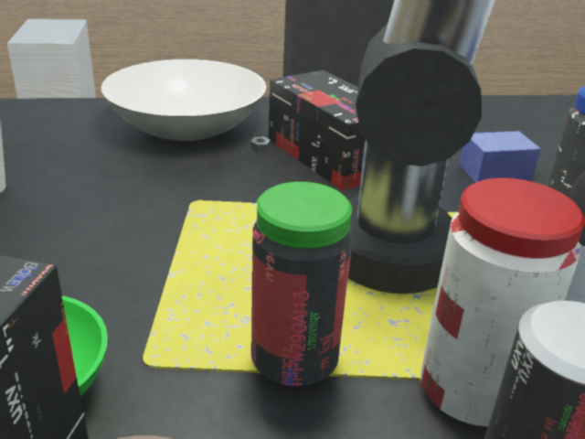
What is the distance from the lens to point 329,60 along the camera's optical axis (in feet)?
7.553

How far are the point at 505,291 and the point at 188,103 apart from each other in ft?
1.873

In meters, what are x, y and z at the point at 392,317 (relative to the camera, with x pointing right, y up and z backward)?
(0.075, -0.074, -0.477)

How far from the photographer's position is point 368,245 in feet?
1.627

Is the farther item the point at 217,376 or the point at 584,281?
the point at 217,376

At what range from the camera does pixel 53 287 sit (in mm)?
246

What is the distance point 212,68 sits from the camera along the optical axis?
82.1 centimetres

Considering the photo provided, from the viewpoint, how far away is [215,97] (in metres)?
0.814

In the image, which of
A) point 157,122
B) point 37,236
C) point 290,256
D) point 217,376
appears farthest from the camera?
point 157,122

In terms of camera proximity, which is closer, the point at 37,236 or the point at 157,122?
the point at 37,236

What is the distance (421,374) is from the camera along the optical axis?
0.412 m

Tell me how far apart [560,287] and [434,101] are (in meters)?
0.152

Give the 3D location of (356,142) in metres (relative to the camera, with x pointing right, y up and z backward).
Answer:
(0.063, 0.076, -0.625)

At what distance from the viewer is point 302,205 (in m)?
0.367

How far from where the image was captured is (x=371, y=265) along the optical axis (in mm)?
490

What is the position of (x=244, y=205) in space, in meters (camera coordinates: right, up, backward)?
(-0.046, 0.014, -0.610)

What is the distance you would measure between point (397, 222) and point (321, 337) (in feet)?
0.456

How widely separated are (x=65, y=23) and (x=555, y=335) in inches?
72.57

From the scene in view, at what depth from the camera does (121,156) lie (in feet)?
2.271

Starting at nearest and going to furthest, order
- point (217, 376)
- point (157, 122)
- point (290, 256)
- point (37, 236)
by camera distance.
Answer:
point (290, 256) < point (217, 376) < point (37, 236) < point (157, 122)

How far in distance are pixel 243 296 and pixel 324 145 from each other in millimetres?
224

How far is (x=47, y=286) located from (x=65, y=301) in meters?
0.199

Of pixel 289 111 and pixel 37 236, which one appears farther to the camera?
pixel 289 111
